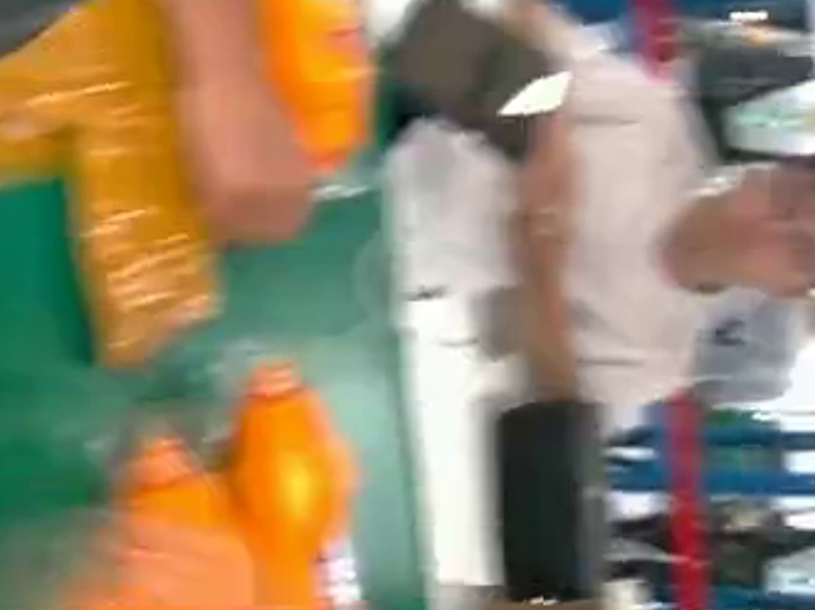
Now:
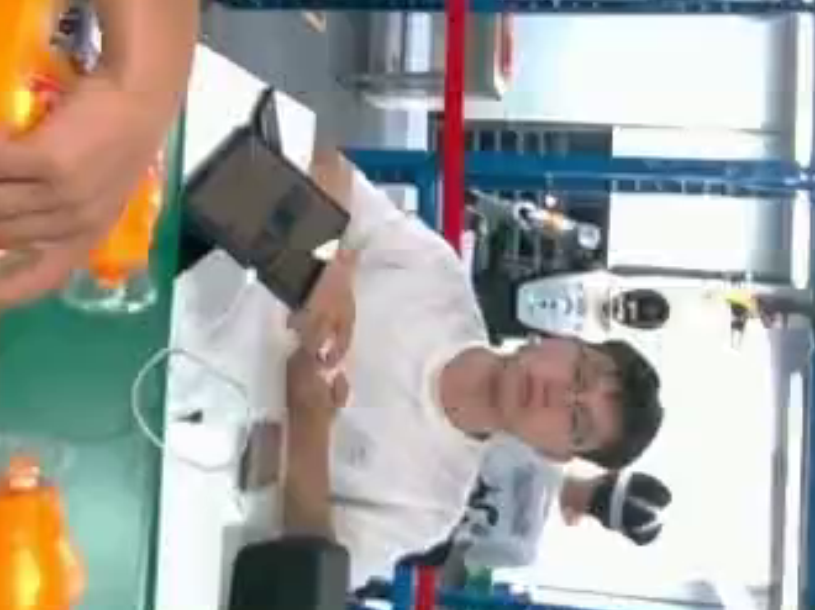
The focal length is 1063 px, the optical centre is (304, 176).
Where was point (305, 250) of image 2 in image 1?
[510, 109]
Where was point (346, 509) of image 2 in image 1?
[592, 368]
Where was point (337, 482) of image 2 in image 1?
[579, 341]
